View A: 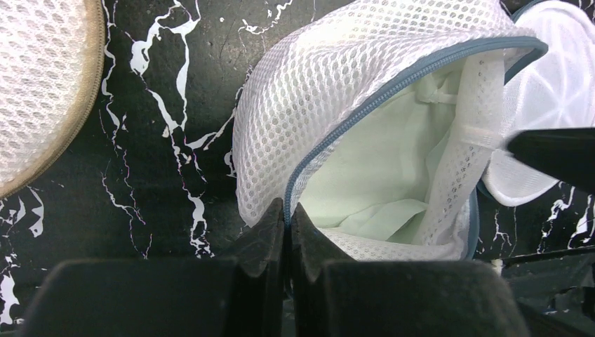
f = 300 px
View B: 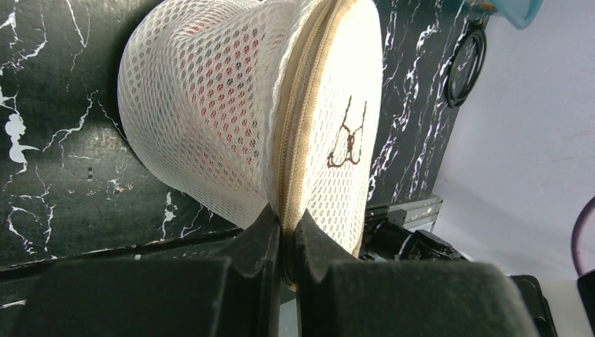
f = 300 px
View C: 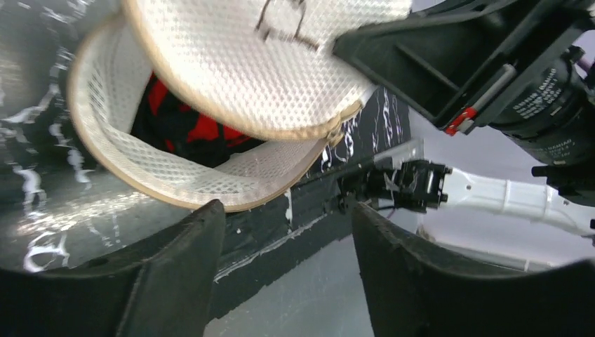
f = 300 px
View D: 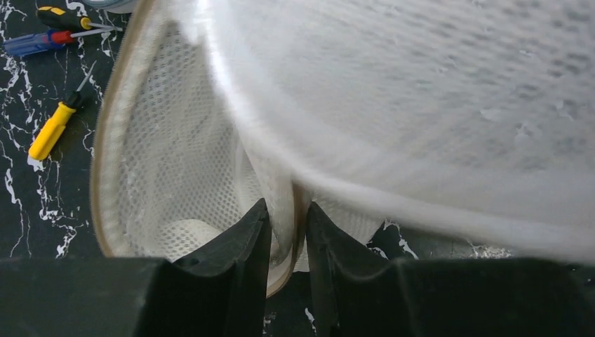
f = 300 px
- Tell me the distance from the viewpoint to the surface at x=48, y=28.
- around 42.7cm
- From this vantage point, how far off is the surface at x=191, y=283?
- around 4.3cm
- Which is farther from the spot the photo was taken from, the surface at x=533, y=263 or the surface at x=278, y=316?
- the surface at x=278, y=316
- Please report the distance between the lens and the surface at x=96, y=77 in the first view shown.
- around 12.5cm
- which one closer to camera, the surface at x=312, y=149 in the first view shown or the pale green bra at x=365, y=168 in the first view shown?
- the surface at x=312, y=149 in the first view shown
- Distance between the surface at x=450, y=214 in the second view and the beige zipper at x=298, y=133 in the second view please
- around 69.7cm
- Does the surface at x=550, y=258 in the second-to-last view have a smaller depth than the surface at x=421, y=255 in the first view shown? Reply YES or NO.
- NO
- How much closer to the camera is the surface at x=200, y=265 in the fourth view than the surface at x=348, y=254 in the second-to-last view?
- 50.3cm
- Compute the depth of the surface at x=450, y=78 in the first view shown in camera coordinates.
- around 16.9cm
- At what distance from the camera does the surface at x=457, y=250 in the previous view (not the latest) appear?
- around 79.5cm
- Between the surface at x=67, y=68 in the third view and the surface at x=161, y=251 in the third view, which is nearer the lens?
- the surface at x=161, y=251 in the third view
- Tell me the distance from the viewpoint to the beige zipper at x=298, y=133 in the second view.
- around 11.4cm
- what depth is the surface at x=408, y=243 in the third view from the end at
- around 46.9cm
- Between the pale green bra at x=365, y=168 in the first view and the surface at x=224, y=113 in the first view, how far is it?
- around 10.3cm
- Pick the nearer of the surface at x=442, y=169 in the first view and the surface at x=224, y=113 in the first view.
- the surface at x=442, y=169 in the first view
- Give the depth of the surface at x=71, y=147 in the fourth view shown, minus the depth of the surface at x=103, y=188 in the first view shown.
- 17.0cm
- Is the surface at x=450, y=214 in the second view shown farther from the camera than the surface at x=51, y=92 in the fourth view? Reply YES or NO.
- YES
